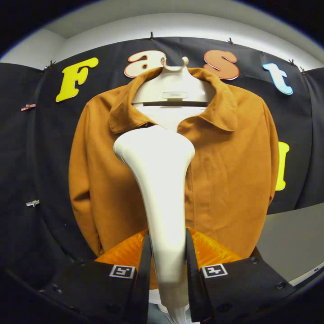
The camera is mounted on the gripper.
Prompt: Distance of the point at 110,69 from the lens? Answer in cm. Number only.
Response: 60.4

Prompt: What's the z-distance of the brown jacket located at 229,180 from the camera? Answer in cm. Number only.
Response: 24.0

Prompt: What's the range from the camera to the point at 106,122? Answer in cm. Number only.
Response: 25.7

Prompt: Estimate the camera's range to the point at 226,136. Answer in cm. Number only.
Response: 23.8

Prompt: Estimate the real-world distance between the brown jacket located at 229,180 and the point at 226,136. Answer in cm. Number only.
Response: 8.8

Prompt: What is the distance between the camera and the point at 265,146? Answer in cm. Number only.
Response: 23.0

